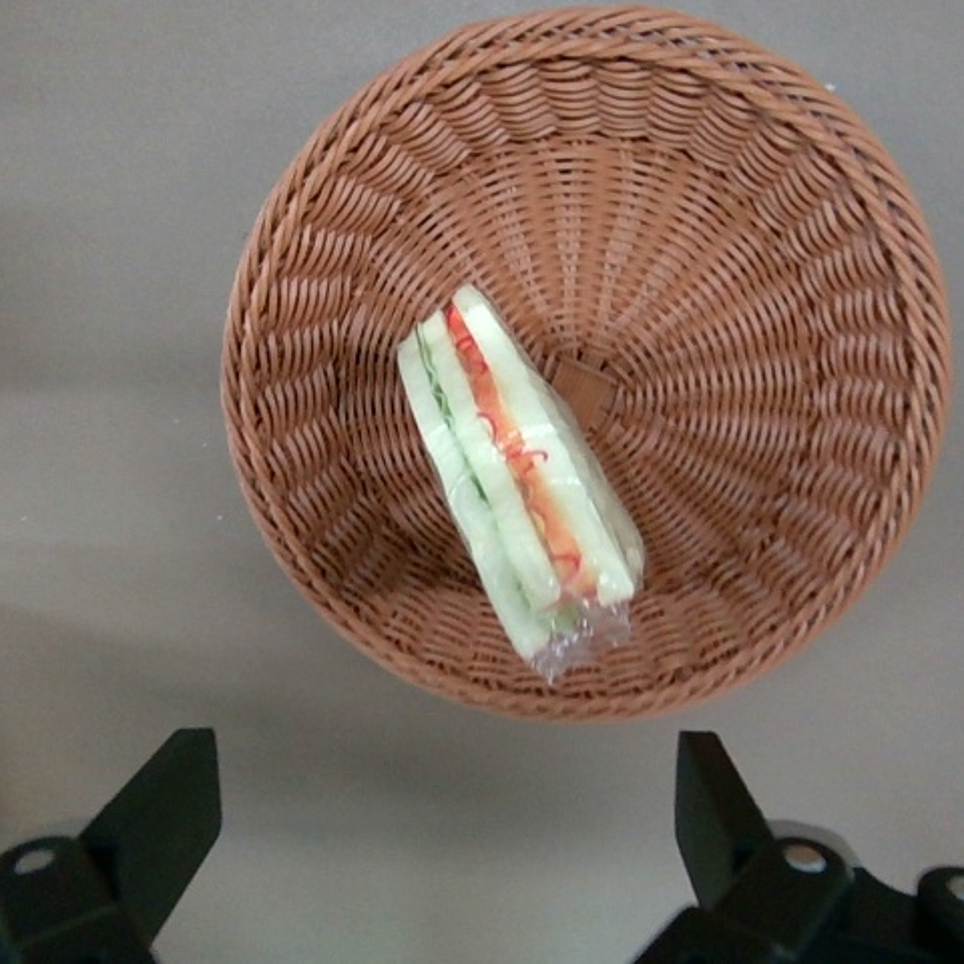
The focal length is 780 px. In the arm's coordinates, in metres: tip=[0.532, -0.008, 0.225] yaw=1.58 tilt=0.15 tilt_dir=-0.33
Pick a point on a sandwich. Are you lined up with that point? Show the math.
Sandwich: at (517, 472)
Spot straight below the gripper: (492, 534)
Gap right in the picture ≈ 0.008 m
Gap up in the picture ≈ 0.021 m
Picture right, in the arm's axes = (cos(yaw), sin(yaw)) = (cos(1.58), sin(1.58)) = (-0.009, 1.000)
Picture up, in the arm's axes = (-sin(yaw), cos(yaw)) = (-1.000, -0.009)
Move = gap right * picture right + gap up * picture up = 0.008 * (-0.009, 1.000) + 0.021 * (-1.000, -0.009) = (-0.021, 0.008) m
Goal = tip + move = (0.532, -0.008) + (-0.021, 0.008) = (0.511, 0.000) m
Distance to move = sqrt((-0.021)^2 + 0.008^2) = 0.022 m
Lined up (within 0.02 m)? 0.022 >= 0.02, so no
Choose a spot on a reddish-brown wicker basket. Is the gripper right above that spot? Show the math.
Reddish-brown wicker basket: at (768, 302)
Spot straight below the gripper: (492, 534)
Gap right in the picture ≈ 0.115 m
Gap up in the picture ≈ 0.075 m
Picture right, in the arm's axes = (cos(yaw), sin(yaw)) = (cos(1.58), sin(1.58)) = (-0.009, 1.000)
Picture up, in the arm's axes = (-sin(yaw), cos(yaw)) = (-1.000, -0.009)
Move = gap right * picture right + gap up * picture up = 0.115 * (-0.009, 1.000) + 0.075 * (-1.000, -0.009) = (-0.076, 0.114) m
Goal = tip + move = (0.532, -0.008) + (-0.076, 0.114) = (0.456, 0.106) m
Distance to move = sqrt((-0.076)^2 + 0.114^2) = 0.137 m
Lined up (within 0.02 m)? 0.137 >= 0.02, so no
